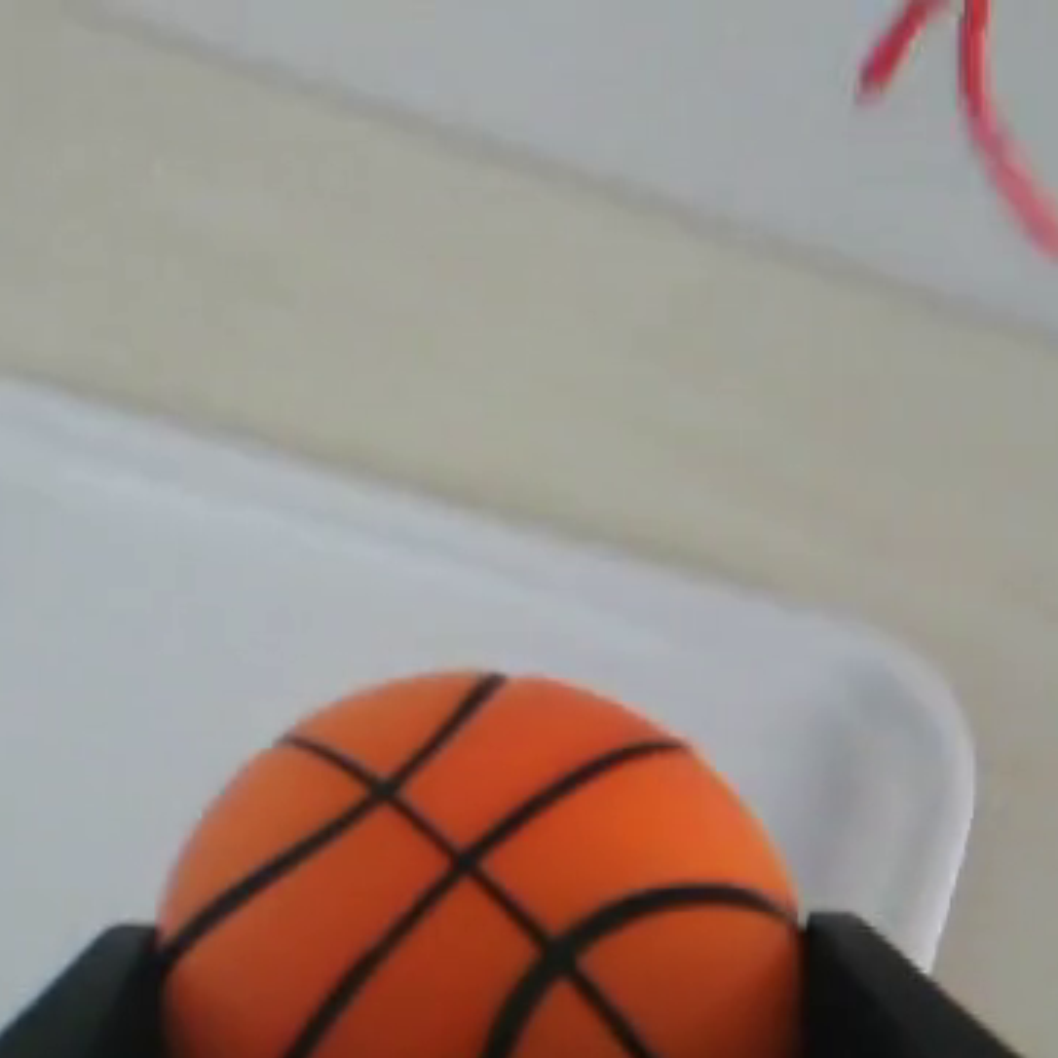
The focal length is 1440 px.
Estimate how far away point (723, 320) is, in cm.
31.2
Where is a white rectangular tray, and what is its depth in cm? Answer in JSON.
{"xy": [45, 612], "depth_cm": 30.9}
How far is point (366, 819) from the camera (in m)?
0.104
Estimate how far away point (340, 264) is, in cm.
33.8
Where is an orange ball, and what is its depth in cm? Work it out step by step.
Pixel: (486, 942)
Endpoints: (168, 1036), (796, 1036)
Size in pixels = 796 − 168 = 628 px
Actual size ≈ 4.6 cm
Distance from the camera = focal length × actual size ÷ size in pixels = 1440 × 4.6 ÷ 628 = 10.5 cm
